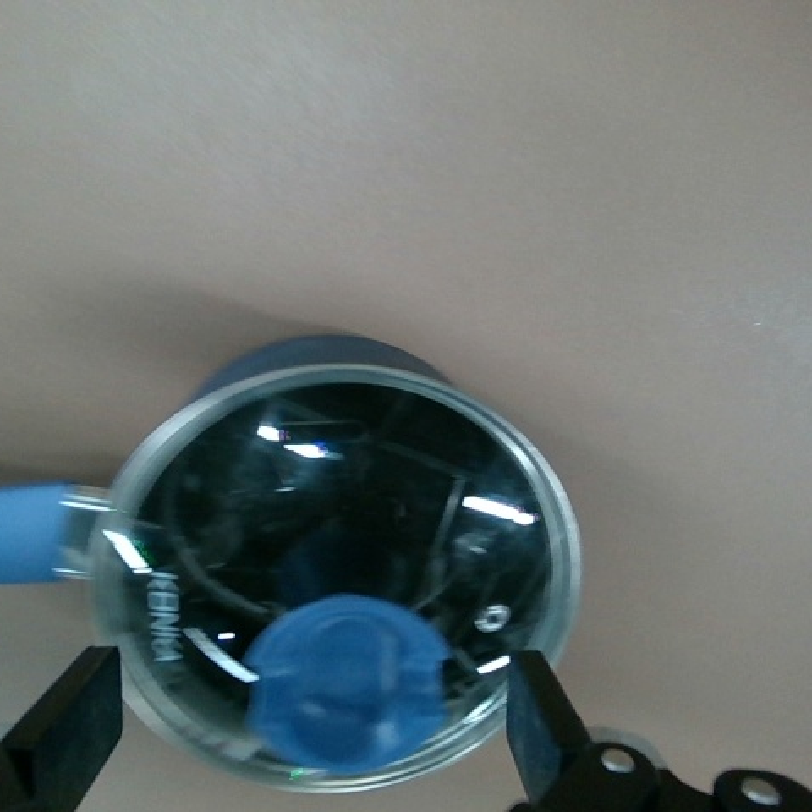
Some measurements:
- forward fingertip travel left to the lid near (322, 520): 0.07 m
